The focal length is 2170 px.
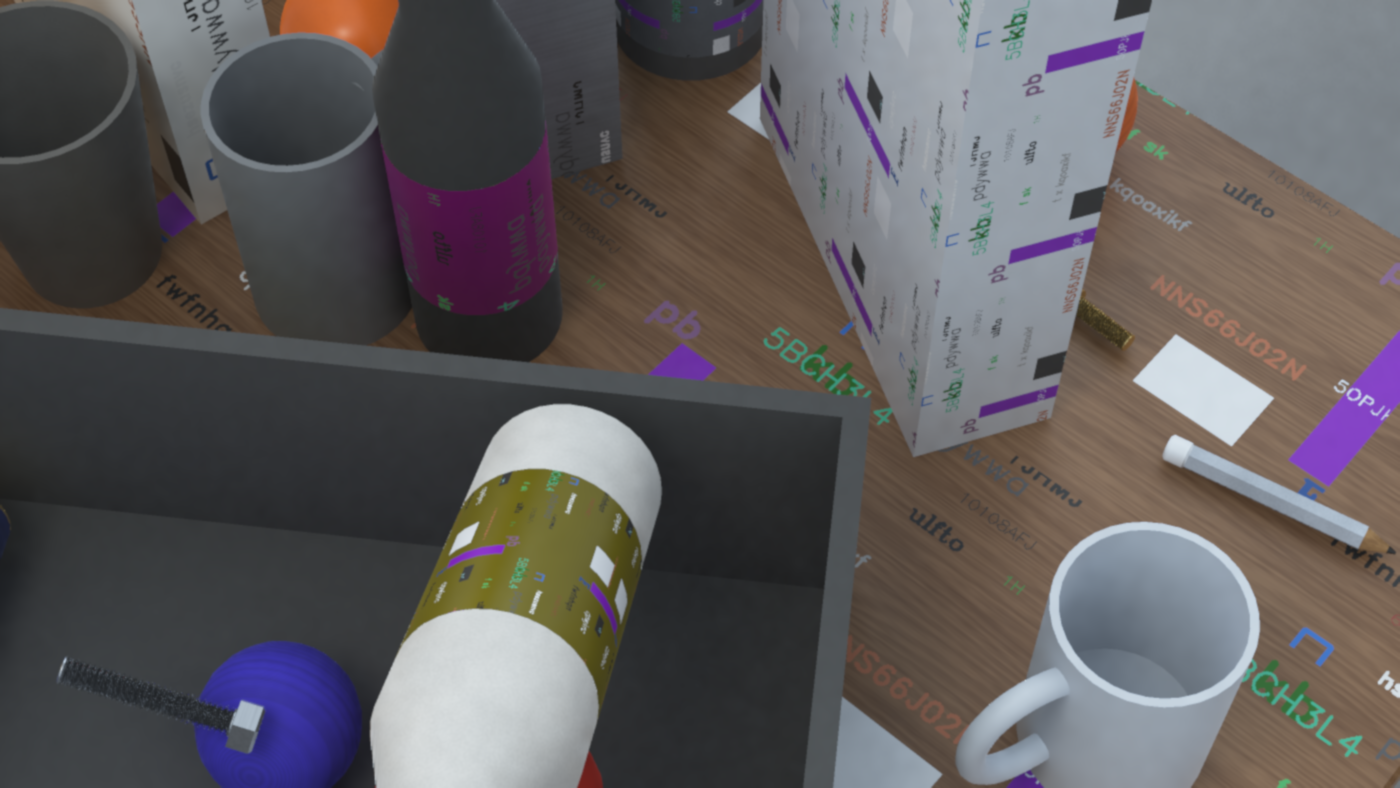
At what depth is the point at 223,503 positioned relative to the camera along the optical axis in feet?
2.67

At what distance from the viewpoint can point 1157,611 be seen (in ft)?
2.51

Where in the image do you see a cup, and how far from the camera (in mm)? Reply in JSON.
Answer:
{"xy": [85, 186], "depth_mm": 816}

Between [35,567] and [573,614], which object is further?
[35,567]

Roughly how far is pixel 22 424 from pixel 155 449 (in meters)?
0.05

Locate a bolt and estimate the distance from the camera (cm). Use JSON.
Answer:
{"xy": [204, 713], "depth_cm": 70.6}

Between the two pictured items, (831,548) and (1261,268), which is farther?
(1261,268)

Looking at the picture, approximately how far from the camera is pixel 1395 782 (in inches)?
30.73

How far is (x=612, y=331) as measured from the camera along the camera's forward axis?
87.9cm

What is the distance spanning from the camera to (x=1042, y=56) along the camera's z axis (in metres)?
0.67

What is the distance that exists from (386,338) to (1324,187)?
3.604ft

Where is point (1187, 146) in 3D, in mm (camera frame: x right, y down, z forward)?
(209, -106, 933)

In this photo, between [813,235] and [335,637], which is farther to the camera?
[813,235]

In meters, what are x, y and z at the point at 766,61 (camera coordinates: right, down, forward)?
(0.028, -0.138, 0.903)

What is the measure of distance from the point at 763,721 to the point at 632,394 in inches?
5.52

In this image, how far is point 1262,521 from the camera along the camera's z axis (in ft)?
2.72

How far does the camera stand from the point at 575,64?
2.855 ft

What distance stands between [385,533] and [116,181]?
0.557 ft

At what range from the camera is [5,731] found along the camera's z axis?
77.8 centimetres
